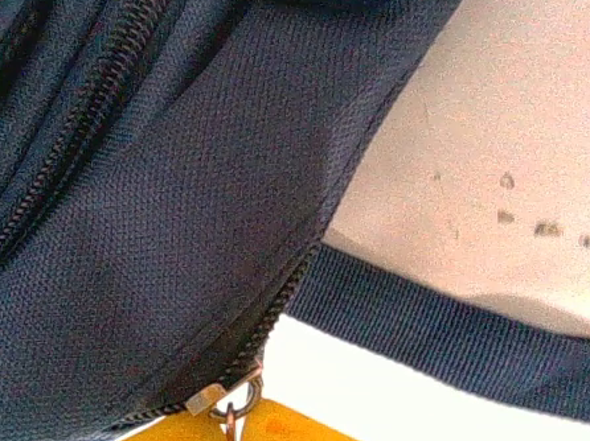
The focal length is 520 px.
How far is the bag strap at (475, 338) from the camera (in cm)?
14.6
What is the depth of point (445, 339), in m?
0.145
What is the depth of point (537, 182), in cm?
14.0
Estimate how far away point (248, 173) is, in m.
0.113
